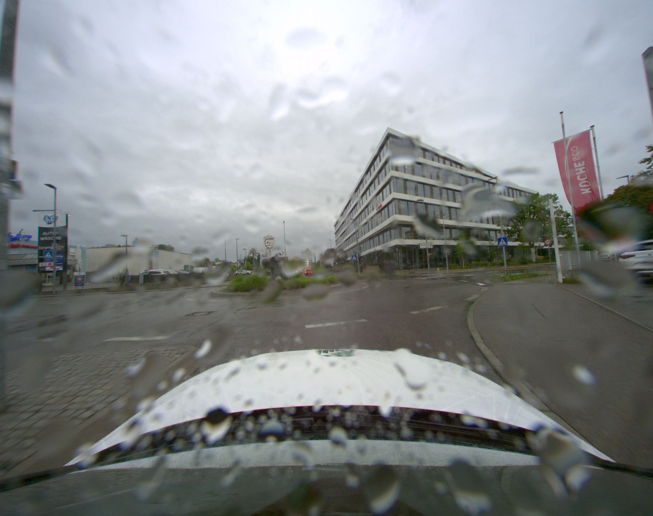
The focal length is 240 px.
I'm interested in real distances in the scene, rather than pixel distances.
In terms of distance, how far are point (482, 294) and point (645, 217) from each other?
1333 cm

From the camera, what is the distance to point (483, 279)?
716 inches

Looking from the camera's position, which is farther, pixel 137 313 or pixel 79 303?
pixel 79 303

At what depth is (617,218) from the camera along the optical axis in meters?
15.4

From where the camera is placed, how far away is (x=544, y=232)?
46.5m

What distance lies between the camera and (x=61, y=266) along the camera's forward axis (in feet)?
65.3

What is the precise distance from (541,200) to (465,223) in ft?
47.2

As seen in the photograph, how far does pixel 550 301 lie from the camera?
6.76 m

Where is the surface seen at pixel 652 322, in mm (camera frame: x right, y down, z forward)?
(5320, 1080, 4043)

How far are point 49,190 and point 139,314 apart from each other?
810 cm

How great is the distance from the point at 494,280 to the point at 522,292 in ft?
24.4

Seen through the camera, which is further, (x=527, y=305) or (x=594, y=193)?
(x=594, y=193)

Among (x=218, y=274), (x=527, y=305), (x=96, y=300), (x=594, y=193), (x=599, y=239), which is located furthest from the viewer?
(x=218, y=274)

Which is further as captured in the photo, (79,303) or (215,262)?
(215,262)

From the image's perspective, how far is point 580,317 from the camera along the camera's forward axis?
484 cm

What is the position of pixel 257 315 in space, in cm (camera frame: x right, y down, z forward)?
(-224, 177, 744)

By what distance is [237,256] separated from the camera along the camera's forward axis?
48.4m

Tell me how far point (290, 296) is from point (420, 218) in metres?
42.6

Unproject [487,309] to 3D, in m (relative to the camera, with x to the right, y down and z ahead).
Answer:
(4.12, 1.37, 6.44)

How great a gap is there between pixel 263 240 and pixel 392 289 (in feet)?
34.2

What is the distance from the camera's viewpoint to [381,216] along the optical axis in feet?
179

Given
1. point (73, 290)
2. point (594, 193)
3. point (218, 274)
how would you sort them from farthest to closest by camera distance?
point (218, 274), point (73, 290), point (594, 193)

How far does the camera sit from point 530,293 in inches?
338
